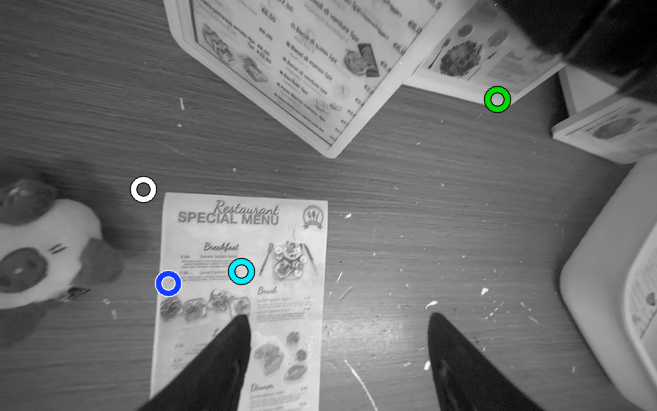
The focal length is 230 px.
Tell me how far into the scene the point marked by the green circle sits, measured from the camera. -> 28.0 cm
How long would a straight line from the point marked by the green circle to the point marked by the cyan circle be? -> 33.8 cm
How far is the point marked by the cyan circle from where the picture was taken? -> 20.0 cm
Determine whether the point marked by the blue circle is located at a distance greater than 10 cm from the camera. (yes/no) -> yes
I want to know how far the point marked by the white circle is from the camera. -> 18.6 cm
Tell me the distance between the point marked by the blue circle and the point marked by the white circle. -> 7.4 cm
